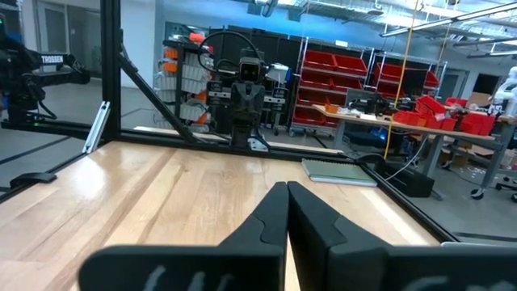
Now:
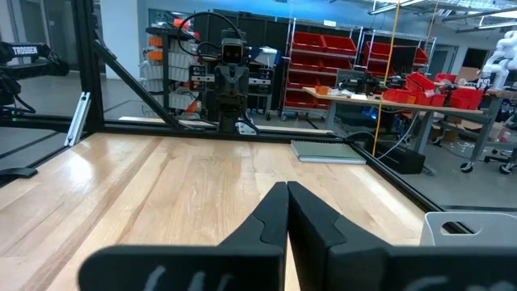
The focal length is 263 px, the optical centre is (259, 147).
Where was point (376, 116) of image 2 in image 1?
[384, 137]
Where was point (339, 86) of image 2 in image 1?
[349, 106]
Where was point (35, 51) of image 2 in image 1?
[61, 60]
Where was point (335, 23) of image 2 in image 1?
[347, 44]
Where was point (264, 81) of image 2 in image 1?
[279, 99]
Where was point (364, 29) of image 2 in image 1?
[375, 51]
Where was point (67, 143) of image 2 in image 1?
[85, 150]
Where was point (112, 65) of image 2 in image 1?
[133, 76]
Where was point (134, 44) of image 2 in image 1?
[149, 55]
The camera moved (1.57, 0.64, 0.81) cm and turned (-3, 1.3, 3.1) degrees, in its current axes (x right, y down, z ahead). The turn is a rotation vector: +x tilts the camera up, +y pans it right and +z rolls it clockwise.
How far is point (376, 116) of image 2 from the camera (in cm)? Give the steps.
In image 1: (384, 137)
Lens distortion: small
Corrected for the turn = (384, 137) rotated by (3, -1.3, -3.1) degrees = (376, 117)
Shift in y = 117 − 116 = 1 px, too small to triangulate
Estimated depth ≈ 333.0 cm
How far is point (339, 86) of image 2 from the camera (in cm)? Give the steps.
In image 1: (349, 106)
Lens distortion: small
Corrected for the turn = (349, 106) rotated by (3, -1.3, -3.1) degrees = (341, 87)
Shift in x = 341 − 339 = 2 px, too small to triangulate
Estimated depth ≈ 272.0 cm
